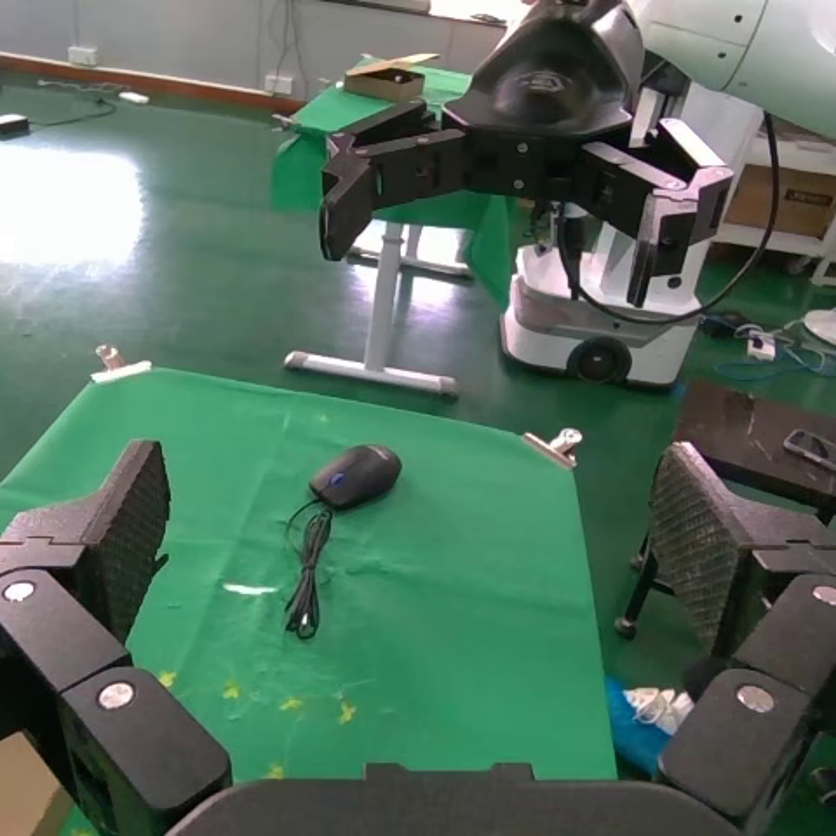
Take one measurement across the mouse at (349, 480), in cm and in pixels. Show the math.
Physical size ≈ 9.4 cm
Endpoints: (318, 496), (396, 457)
Size in the image = √((396 - 318)² + (496 - 457)²) = 87 px
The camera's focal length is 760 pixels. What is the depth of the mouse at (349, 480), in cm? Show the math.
Distance from the camera = focal length × physical size / size in the image = 760 × 9.4 / 87 = 82.1 cm
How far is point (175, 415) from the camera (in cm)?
85.8
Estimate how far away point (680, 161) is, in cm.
26.7
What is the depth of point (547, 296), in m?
2.231
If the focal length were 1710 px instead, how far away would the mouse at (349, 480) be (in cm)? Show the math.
Distance from the camera = focal length × physical size / size in the image = 1710 × 9.4 / 87 = 184.8 cm
